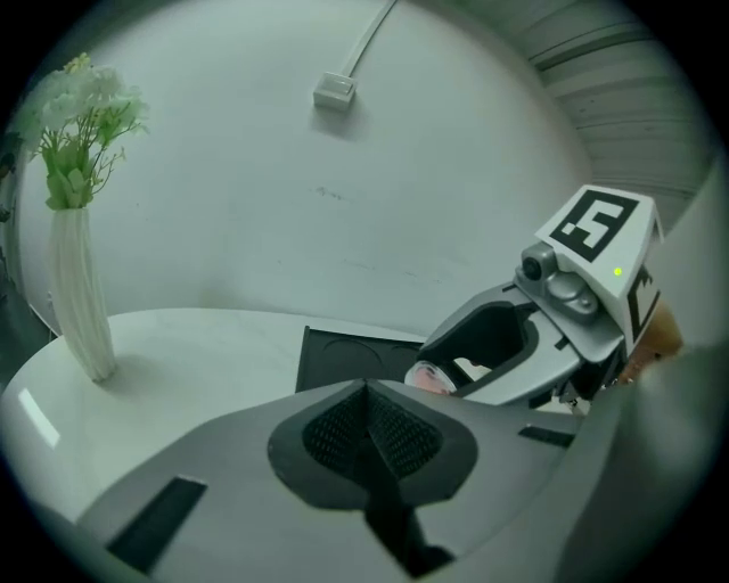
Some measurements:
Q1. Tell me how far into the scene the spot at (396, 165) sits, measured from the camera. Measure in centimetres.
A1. 39.4 centimetres

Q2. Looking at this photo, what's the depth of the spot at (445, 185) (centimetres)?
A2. 43.7 centimetres

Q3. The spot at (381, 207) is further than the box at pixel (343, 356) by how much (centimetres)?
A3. 19.2 centimetres

